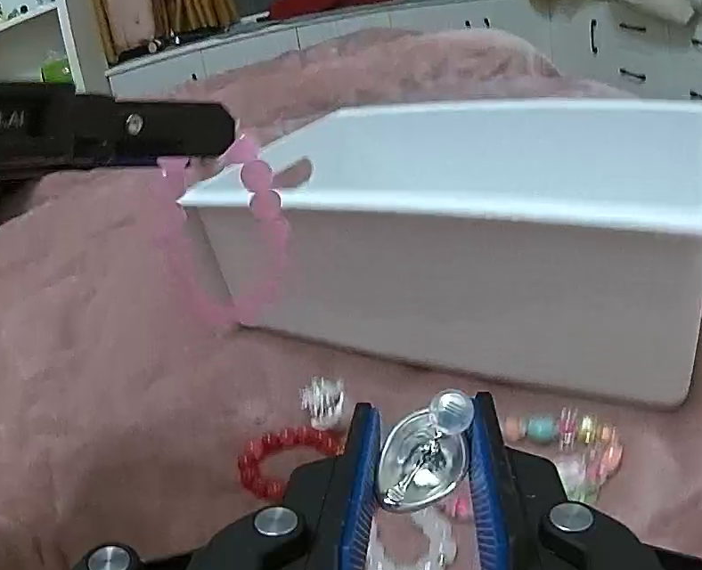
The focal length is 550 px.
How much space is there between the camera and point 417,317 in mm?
262

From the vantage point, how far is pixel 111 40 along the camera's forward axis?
5.765 ft

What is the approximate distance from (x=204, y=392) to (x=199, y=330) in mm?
67

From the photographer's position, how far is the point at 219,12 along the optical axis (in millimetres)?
2059

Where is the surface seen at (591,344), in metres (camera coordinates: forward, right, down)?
(0.213, 0.100, 0.025)

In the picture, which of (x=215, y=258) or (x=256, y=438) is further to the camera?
(x=215, y=258)

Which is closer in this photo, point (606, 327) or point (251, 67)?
point (606, 327)

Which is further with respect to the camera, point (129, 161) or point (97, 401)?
point (97, 401)

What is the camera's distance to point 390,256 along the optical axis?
0.245 metres

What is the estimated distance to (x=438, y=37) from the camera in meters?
0.787

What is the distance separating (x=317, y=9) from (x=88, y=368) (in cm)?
201.3

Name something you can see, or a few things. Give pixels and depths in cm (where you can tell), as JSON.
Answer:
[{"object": "silver oval pendant", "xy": [420, 463], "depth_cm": 10.6}, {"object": "white bead bracelet", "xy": [412, 559]}, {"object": "box", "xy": [477, 270], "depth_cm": 22.2}, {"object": "pink bracelet", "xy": [275, 242]}, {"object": "red bead bracelet", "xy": [269, 446]}, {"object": "multicoloured bracelet", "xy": [567, 441]}]

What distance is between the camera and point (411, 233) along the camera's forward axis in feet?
0.755

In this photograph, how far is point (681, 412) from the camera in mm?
205

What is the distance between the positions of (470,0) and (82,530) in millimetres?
2139

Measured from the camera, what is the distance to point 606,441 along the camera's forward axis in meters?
0.200

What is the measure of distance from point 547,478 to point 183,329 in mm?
313

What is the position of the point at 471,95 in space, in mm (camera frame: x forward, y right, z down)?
(654, 149, -241)
